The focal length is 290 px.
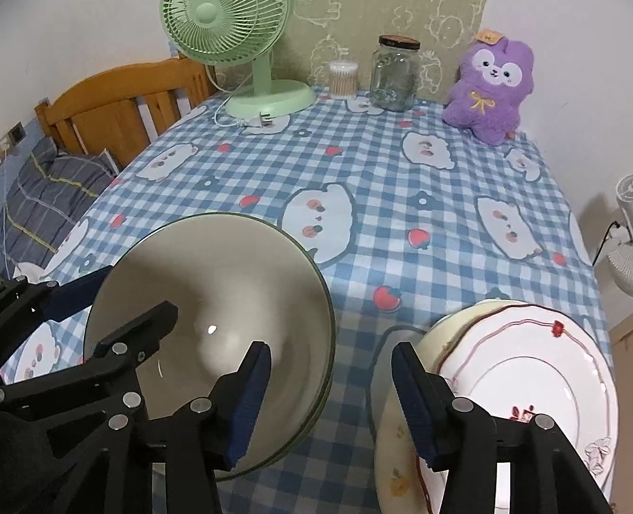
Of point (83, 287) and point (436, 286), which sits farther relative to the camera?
point (436, 286)

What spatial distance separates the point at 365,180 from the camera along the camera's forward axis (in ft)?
1.092

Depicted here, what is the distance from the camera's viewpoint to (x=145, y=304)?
0.141m

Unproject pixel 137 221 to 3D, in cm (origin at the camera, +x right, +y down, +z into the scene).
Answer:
(-22.0, -4.7, 30.6)

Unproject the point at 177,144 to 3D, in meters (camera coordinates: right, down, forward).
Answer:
(-0.231, -0.189, 0.415)

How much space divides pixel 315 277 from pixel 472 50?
1.703ft

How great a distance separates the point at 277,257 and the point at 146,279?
7.7 cm

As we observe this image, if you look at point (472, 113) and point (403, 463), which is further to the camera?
point (472, 113)

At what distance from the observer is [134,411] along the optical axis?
2.80 inches

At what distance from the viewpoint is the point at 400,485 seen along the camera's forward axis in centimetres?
11.3

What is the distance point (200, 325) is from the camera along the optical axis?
163 millimetres

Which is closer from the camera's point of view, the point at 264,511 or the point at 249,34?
the point at 264,511

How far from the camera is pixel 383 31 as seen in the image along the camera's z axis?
0.418 m

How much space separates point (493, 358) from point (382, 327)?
0.297 feet

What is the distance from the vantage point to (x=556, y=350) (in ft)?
0.499

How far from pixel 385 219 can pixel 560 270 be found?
0.218 metres

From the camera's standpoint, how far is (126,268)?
133 millimetres
